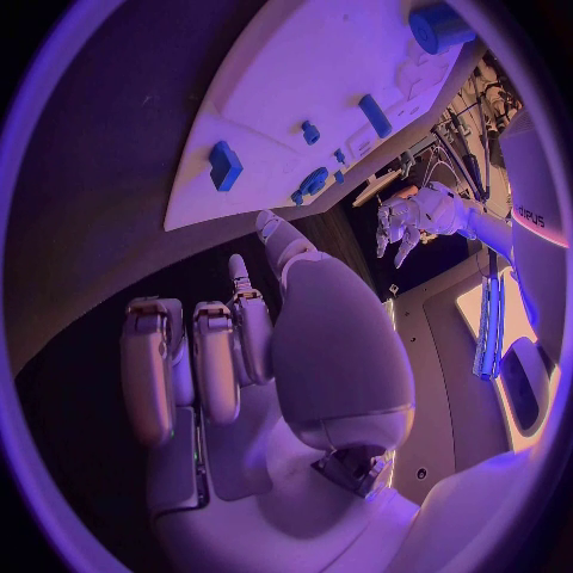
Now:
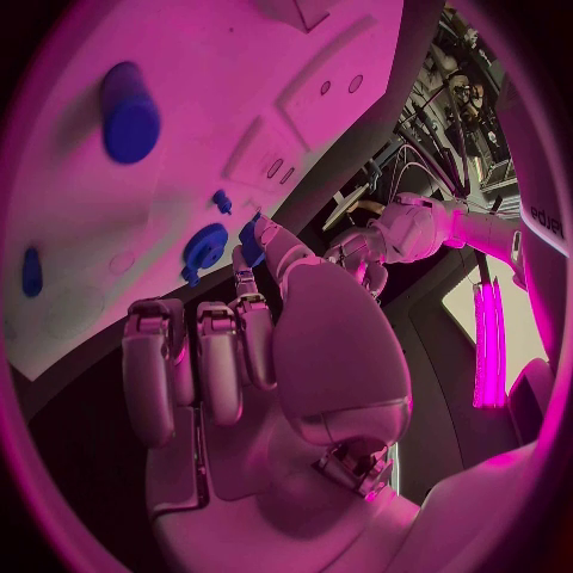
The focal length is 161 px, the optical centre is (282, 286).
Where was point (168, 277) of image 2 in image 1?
[286, 193]
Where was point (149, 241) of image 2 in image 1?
[305, 160]
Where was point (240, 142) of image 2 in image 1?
[359, 129]
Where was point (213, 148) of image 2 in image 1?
[352, 128]
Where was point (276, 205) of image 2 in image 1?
[347, 169]
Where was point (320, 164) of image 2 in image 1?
[379, 148]
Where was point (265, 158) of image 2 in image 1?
[364, 139]
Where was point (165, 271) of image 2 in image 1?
[290, 187]
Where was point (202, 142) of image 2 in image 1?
[352, 124]
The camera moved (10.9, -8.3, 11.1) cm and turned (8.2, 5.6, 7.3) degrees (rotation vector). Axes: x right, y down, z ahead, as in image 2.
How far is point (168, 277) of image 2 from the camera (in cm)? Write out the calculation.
Same point in image 1: (286, 193)
Lens distortion: too large to triangulate
Estimated depth ≈ 17.3 cm
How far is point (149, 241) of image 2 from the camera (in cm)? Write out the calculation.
Same point in image 1: (305, 160)
Lens distortion: too large to triangulate
Estimated depth ≈ 10.7 cm
